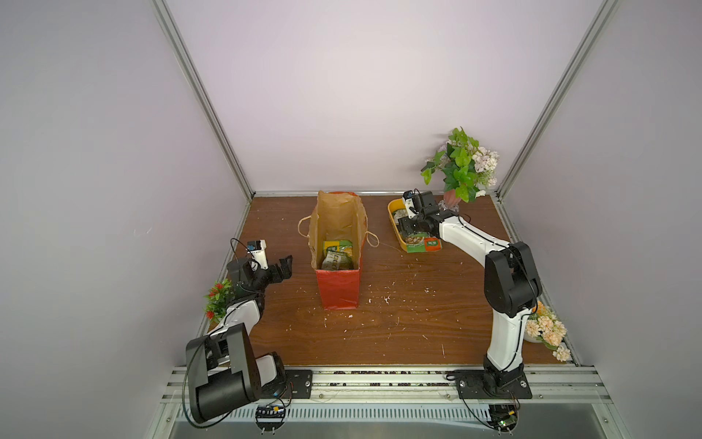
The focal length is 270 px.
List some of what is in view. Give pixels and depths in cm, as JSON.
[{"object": "green plant in glass vase", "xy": [462, 161], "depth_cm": 88.8}, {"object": "small red flower plant", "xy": [220, 295], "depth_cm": 75.7}]
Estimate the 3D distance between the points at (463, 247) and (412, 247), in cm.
34.0
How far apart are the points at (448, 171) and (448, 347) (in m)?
0.570
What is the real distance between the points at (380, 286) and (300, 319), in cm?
29.0
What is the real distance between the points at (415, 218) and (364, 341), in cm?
42.2
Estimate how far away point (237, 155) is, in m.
1.122
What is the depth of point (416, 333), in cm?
84.4
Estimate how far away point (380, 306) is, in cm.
90.0
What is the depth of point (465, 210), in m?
1.160
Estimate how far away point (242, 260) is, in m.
0.718
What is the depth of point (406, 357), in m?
0.801
